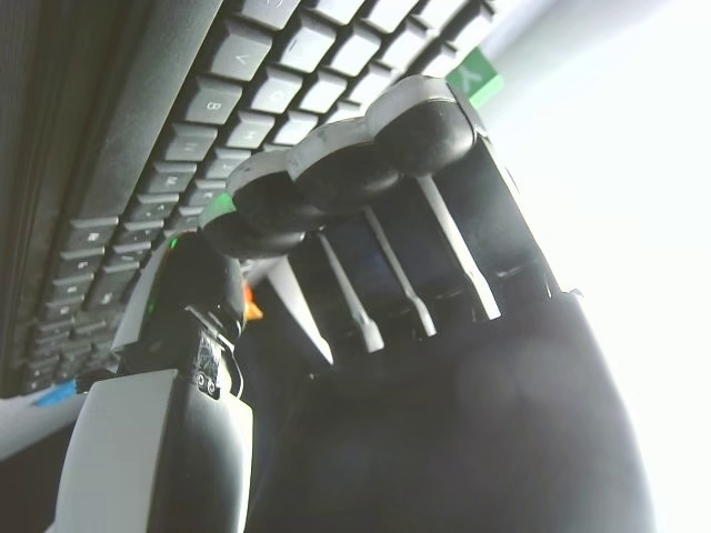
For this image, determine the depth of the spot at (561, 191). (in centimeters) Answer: 34.7
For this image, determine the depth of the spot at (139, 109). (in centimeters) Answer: 10.2
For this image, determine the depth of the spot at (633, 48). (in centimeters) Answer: 29.0
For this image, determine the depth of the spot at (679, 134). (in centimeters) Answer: 30.2
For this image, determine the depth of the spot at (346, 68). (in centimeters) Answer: 12.9
